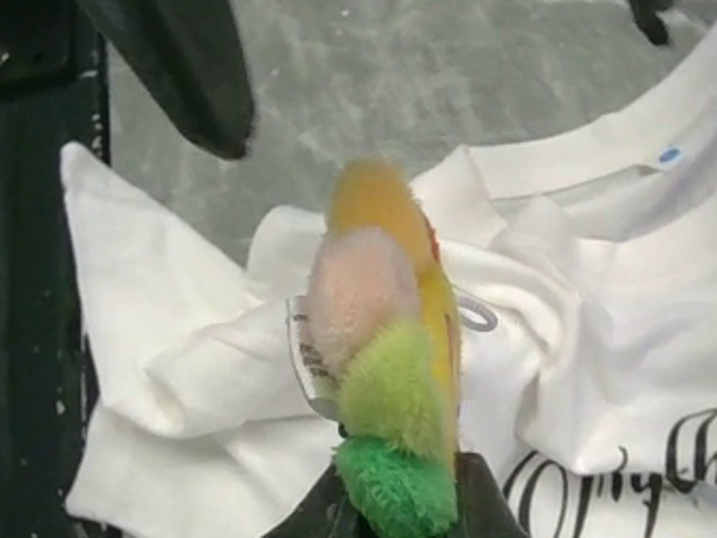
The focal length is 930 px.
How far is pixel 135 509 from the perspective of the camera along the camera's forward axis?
0.368m

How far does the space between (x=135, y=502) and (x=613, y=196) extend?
0.227m

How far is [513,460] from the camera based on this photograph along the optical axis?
1.129 feet

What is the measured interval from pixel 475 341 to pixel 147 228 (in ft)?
0.521

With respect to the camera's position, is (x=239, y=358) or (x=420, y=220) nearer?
(x=420, y=220)

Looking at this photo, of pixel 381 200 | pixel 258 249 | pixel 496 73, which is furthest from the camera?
pixel 496 73

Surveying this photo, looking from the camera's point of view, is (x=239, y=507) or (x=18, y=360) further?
(x=18, y=360)

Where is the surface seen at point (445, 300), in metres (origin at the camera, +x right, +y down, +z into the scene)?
(0.012, 0.004, 0.121)

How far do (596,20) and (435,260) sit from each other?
337mm

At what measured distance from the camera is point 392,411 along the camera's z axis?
102mm

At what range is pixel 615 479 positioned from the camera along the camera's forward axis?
1.106 feet

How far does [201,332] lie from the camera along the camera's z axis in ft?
1.177

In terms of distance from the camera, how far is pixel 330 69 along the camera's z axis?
17.45 inches

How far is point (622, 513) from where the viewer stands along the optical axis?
33.1 cm

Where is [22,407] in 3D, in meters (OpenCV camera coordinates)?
(-0.141, 0.059, 0.401)

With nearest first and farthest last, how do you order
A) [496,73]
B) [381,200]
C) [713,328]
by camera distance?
1. [381,200]
2. [713,328]
3. [496,73]

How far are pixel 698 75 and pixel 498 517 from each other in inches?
13.27

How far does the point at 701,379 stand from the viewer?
34.0 centimetres

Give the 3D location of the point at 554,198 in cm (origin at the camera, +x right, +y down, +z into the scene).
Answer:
(8.2, -2.9, 38.4)

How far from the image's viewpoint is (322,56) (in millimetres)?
447

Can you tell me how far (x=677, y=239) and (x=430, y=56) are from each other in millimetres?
144

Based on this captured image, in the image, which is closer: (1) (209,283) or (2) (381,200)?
(2) (381,200)

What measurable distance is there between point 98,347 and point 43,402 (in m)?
0.044
